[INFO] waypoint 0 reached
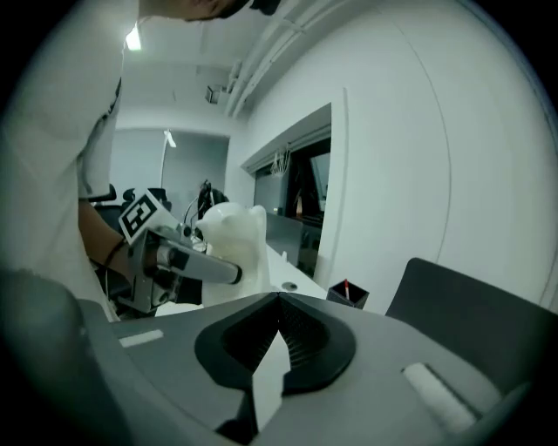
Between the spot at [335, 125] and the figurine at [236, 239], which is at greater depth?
The spot at [335, 125] lies farther out.

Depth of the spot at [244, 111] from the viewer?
About 226.8 centimeters from the camera.

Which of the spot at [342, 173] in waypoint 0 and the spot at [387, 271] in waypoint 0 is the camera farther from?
It's the spot at [342, 173] in waypoint 0.

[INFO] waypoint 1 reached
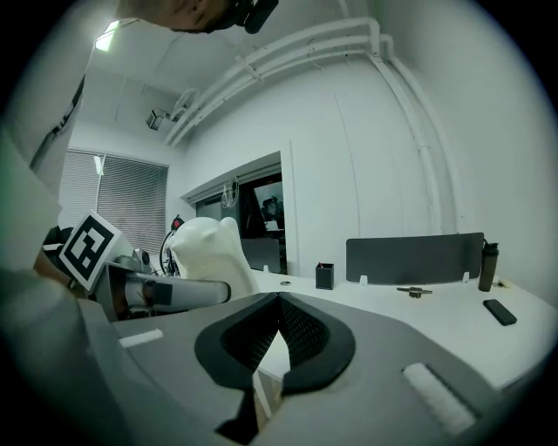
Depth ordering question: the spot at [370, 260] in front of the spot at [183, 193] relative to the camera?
yes

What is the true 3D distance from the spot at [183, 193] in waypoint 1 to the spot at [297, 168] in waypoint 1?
That's roughly 229.7 centimeters.

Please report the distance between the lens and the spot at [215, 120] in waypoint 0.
Estimated at 209.2 centimeters.

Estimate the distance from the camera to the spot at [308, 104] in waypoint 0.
Somewhere near 80.2 centimeters.

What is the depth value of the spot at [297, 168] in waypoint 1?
Roughly 103.7 centimeters.

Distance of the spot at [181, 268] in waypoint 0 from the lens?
Close to 13.1 centimeters.

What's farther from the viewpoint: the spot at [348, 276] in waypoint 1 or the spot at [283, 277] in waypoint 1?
The spot at [283, 277] in waypoint 1, it's more distant.

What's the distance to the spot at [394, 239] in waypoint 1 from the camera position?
I'd say 50.7 centimeters.

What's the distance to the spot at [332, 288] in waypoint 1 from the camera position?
Maybe 60.5 centimeters.

